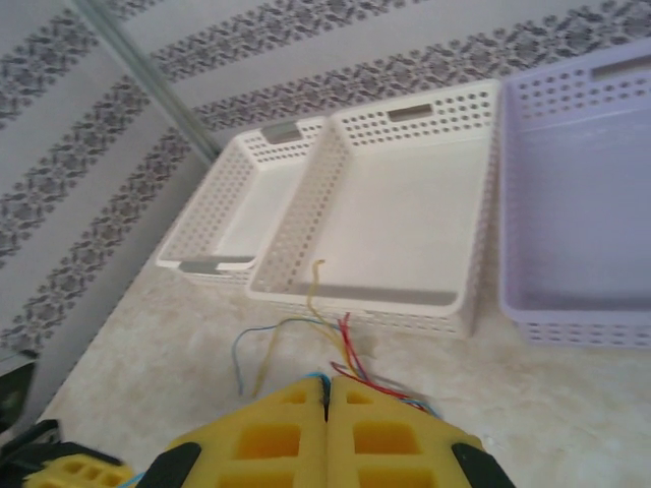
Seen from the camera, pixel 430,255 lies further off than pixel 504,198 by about 9.9 centimeters.
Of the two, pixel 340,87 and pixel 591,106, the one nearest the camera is pixel 591,106.
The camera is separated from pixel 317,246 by 57.8 centimeters.
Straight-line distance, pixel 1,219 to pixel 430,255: 67.4 centimeters.
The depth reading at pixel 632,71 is 44.5 centimeters.
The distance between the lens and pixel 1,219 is 64.2 centimeters.
